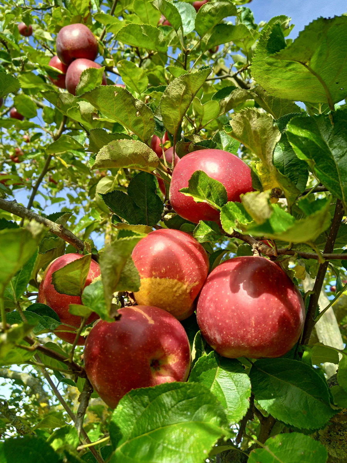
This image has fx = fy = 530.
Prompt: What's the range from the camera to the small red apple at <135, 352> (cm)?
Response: 36.1 cm

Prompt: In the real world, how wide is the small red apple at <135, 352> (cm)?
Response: 7.4 cm

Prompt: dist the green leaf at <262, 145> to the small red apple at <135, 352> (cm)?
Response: 16.9 cm

